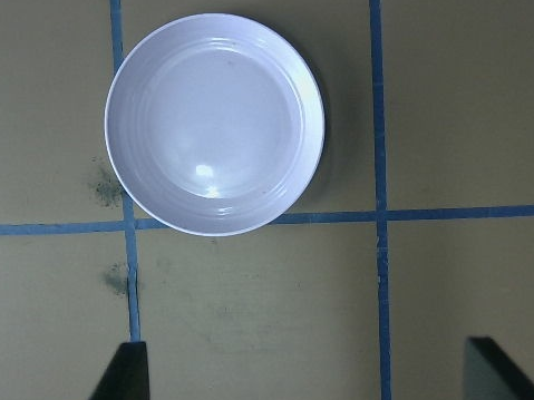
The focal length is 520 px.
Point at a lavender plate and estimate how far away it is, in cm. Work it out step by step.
Location: (214, 123)
Edges: (214, 13), (214, 236)
Size in pixels = 236 - 13 = 223 px
Real size ≈ 19.9 cm
Distance from the camera = focal length × real size / size in pixels = 520 × 19.9 / 223 = 46.4 cm
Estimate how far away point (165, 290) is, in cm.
50.0
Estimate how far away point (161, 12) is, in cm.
48.2
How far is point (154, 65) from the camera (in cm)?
47.2
